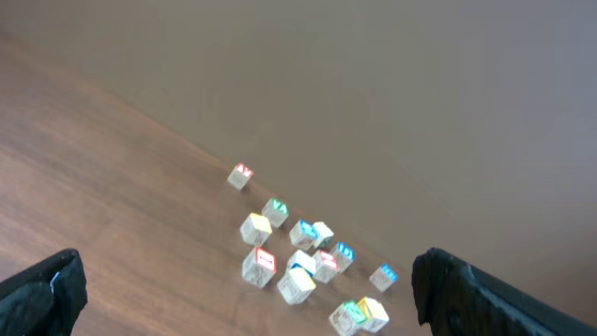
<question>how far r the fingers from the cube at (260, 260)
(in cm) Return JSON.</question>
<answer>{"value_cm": 33.9}</answer>
